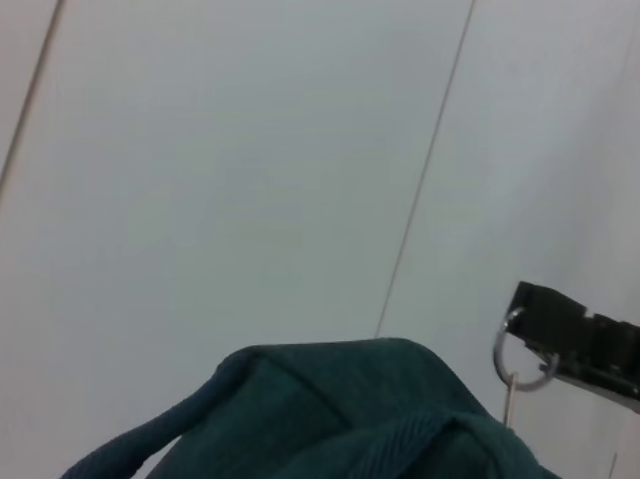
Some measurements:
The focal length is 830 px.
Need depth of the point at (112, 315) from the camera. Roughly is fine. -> The camera is 19 in from the point at (112, 315).
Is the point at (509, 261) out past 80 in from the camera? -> no
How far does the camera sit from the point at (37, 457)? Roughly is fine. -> 18 in.
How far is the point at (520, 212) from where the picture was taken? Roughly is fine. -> It's roughly 34 in from the lens.
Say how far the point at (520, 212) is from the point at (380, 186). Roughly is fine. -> About 10 in, straight-line.
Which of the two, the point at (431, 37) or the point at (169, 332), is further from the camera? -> My answer is the point at (431, 37).
